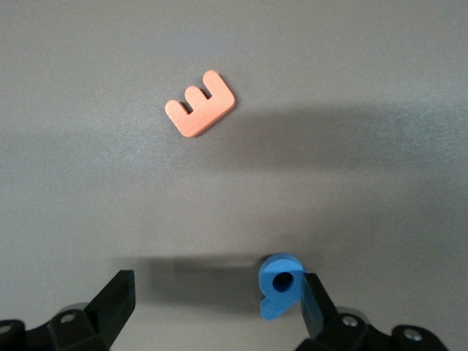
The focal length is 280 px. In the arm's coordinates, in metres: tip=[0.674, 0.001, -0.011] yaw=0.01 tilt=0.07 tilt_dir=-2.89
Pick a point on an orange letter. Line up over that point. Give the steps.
Orange letter: pixel (201, 107)
Spot straight below the gripper: (218, 285)
Offset right in the image ≈ -0.003 m
Offset up in the image ≈ 0.099 m
Image right, in the arm's axes = (cos(yaw), sin(yaw)) = (cos(0.01), sin(0.01)) = (1.000, 0.010)
Image up, in the arm's axes = (-sin(yaw), cos(yaw)) = (-0.010, 1.000)
Move = offset right × image right + offset up × image up = -0.003 × (1.000, 0.010) + 0.099 × (-0.010, 1.000) = (-0.004, 0.099) m
New position = tip + move = (0.674, 0.001) + (-0.004, 0.099) = (0.670, 0.100) m
Distance to move = √((-0.004)² + 0.099²) = 0.099 m
Lined up before the move (within 0.02 m)? 0.099 ≥ 0.02, so no
